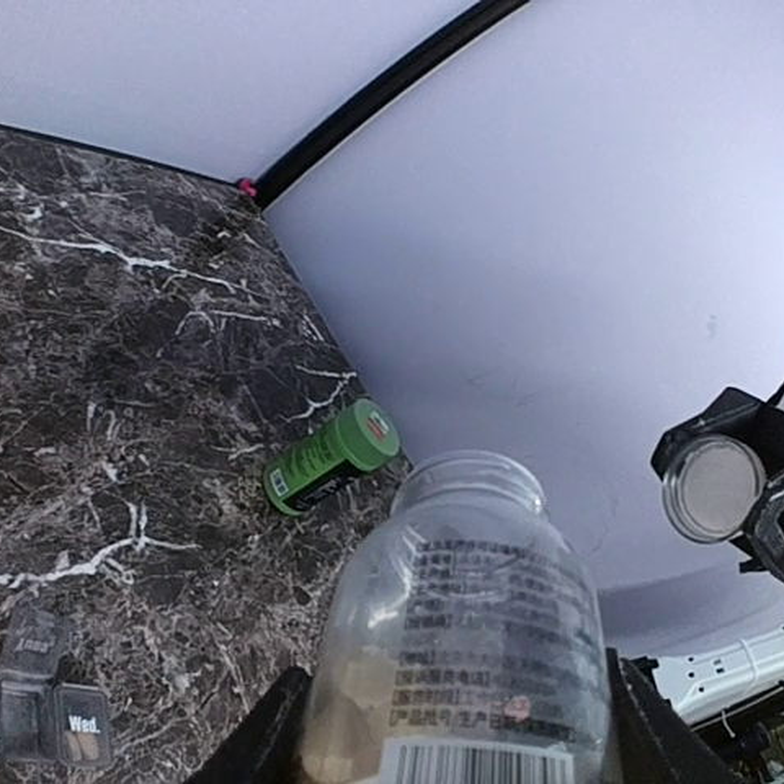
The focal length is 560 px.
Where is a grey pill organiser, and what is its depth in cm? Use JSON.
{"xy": [7, 714], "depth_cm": 16.9}
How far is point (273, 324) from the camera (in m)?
0.577
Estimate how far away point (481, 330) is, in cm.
70.4
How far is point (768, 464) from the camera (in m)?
0.230
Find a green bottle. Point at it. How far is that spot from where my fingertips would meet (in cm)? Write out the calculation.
Where the fingertips would meet: at (458, 691), depth ≈ 9.2 cm
Green bottle: at (355, 441), depth ≈ 39.4 cm
Ahead = object depth - fingertip depth = 39.4 - 9.2 = 30.2 cm
Right of the fingertips ≈ -6.6 cm
Down from the fingertips ≈ -2.1 cm
Distance = √(ahead² + right² + down²) = √(30.2² + (-6.6)² + (-2.1)²) = 31.0 cm
